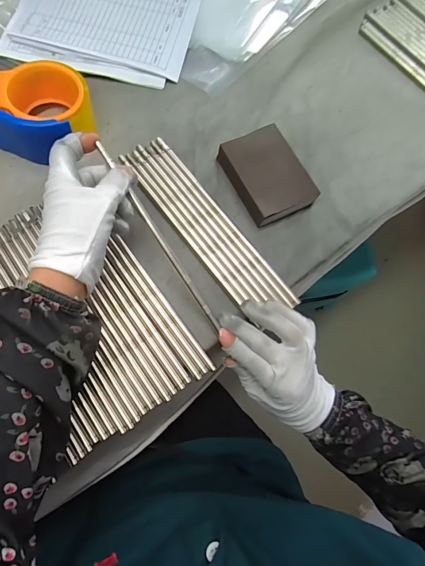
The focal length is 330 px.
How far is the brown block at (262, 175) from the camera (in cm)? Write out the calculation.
Edges: (243, 135), (291, 213)
True span ≈ 10.0 cm
Span in the image = √((291 - 243)² + (213 - 135)²) = 92 px
Depth = focal length × true span / span in the image = 330 × 10.0 / 92 = 35.9 cm
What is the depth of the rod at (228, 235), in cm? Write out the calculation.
Edges: (151, 142), (292, 306)
True span ≈ 23.2 cm
Span in the image = √((292 - 151)² + (306 - 142)²) = 216 px
Depth = focal length × true span / span in the image = 330 × 23.2 / 216 = 35.4 cm
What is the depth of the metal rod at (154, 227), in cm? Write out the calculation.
Edges: (95, 142), (219, 330)
True span ≈ 20.9 cm
Span in the image = √((219 - 95)² + (330 - 142)²) = 225 px
Depth = focal length × true span / span in the image = 330 × 20.9 / 225 = 30.7 cm
